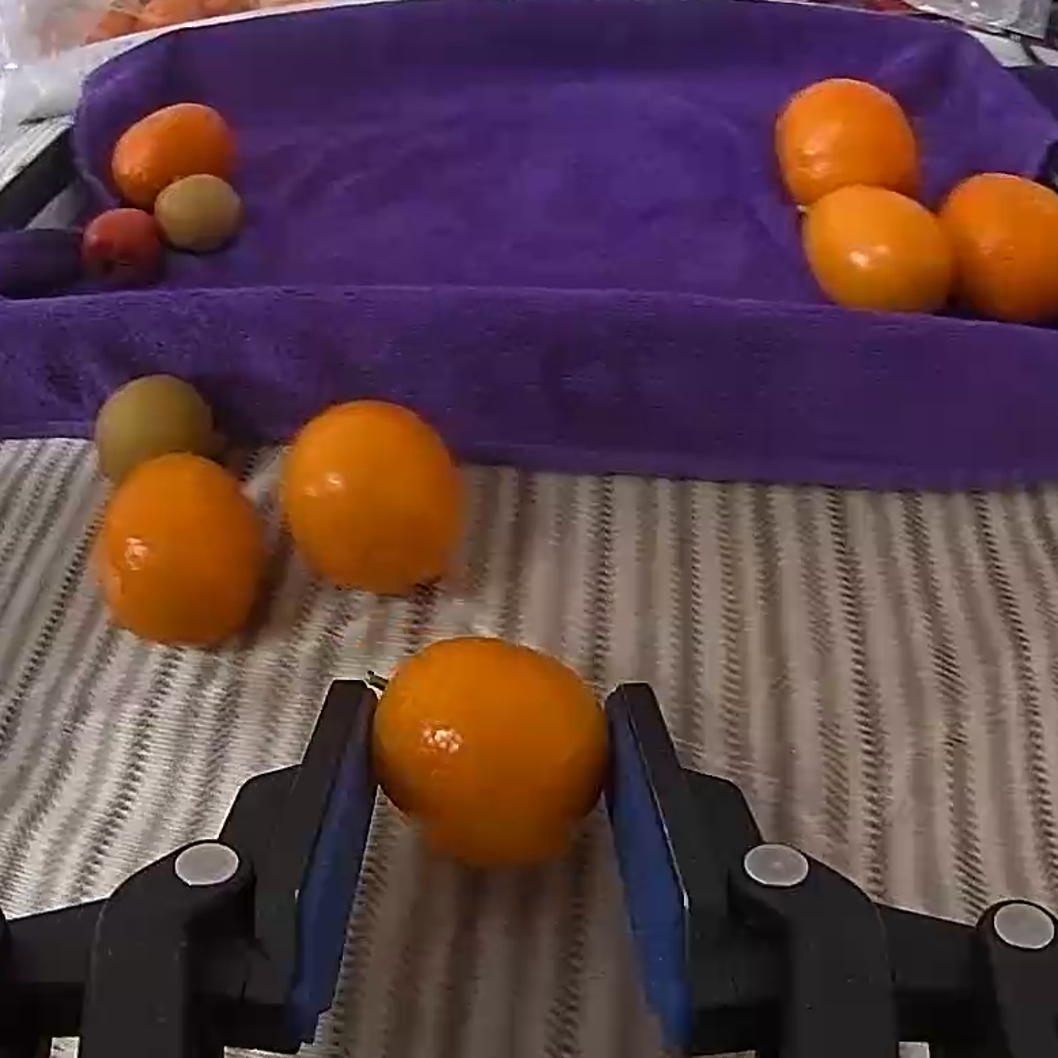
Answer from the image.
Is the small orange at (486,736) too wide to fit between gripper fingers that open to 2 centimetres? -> yes
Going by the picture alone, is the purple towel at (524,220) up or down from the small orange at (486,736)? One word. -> up
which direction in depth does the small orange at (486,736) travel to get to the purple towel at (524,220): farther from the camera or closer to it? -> farther
